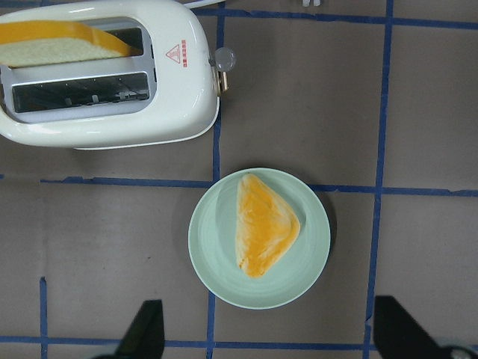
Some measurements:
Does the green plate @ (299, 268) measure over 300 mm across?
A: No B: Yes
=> A: No
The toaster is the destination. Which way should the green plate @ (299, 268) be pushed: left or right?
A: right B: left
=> B: left
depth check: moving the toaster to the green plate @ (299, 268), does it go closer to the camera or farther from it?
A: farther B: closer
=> A: farther
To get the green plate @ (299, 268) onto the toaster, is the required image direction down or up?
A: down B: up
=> B: up
